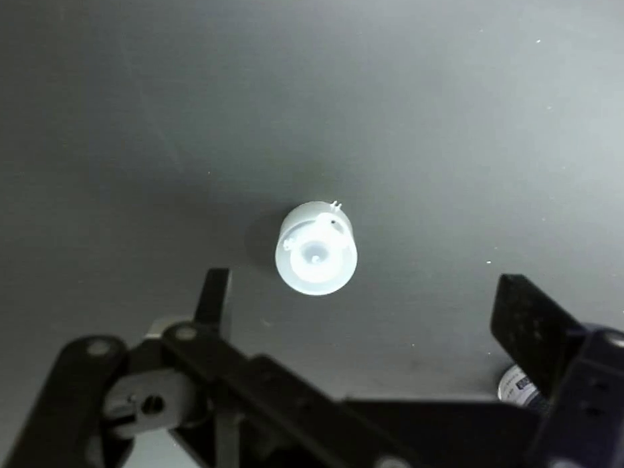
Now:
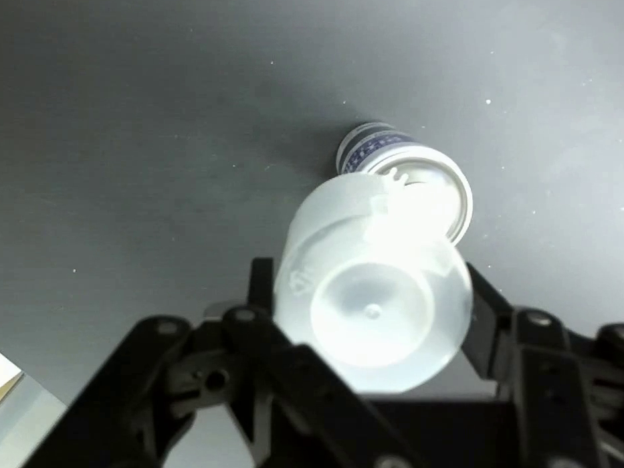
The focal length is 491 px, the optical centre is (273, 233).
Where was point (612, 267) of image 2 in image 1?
out of view
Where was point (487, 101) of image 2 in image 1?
out of view
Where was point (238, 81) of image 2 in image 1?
[389, 367]
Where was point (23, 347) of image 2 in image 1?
out of view
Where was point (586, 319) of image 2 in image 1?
out of view
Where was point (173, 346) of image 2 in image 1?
on the gripper
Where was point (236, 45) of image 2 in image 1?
[378, 341]
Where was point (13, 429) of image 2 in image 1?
out of view
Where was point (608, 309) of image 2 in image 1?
out of view
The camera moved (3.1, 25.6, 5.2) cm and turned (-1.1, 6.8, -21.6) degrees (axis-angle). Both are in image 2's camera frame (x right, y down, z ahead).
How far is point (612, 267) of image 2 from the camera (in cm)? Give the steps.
Match in image 1: out of view, so can't triangulate
Depth by eye ≈ 42.0 cm
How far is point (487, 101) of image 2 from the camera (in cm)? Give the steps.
Match in image 1: out of view, so can't triangulate
Depth by eye ≈ 38.8 cm
